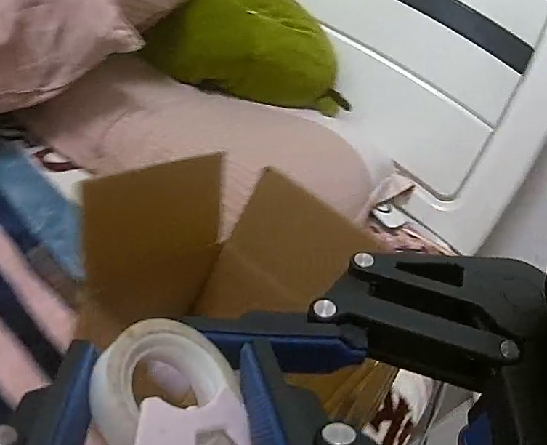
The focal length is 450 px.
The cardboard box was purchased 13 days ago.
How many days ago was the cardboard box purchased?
13 days ago.
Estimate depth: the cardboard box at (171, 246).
~298 mm.
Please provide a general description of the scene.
A black and blue gripper holds a whitish roll of tape in front of an open cardboard box. Behind the box are pink bedding, a pink pillow and a green cushion. A white panel with a dark stripe stands in the background.
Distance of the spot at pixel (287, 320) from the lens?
~134 mm.
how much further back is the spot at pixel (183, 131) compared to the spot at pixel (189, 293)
~202 mm.
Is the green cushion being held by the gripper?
No, the gripper is not holding the green cushion.
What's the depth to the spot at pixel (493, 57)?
~672 mm.
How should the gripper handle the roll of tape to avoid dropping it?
Grip its outer sides firmly.
